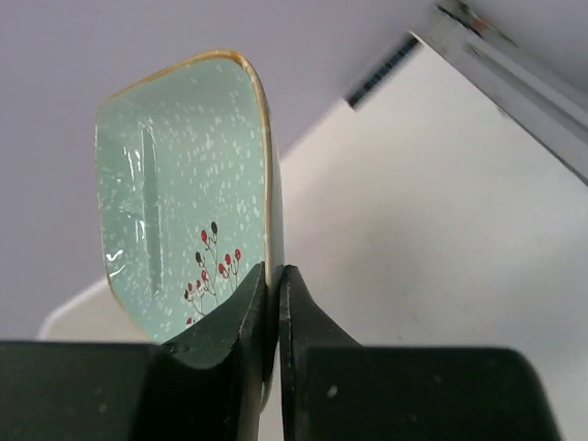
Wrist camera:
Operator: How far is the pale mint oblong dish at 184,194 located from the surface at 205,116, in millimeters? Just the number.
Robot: 45
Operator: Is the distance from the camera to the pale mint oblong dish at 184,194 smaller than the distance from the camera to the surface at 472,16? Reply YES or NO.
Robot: YES.
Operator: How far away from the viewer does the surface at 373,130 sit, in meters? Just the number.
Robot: 0.48
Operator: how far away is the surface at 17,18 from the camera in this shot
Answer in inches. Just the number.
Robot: 16
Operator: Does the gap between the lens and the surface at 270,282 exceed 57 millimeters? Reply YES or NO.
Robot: YES.
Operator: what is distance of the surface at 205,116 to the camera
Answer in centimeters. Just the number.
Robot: 19
